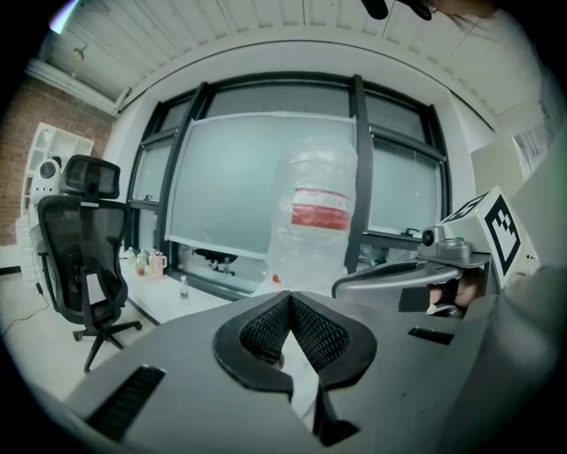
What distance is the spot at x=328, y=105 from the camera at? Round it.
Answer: 39 in
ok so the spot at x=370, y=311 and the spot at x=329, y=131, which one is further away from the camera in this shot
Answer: the spot at x=329, y=131
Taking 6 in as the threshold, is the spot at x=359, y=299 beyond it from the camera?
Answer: nope
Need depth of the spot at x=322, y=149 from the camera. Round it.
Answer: 13 in
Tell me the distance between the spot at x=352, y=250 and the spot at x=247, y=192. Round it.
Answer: 34 in
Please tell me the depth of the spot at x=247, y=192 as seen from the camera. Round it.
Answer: 39 in
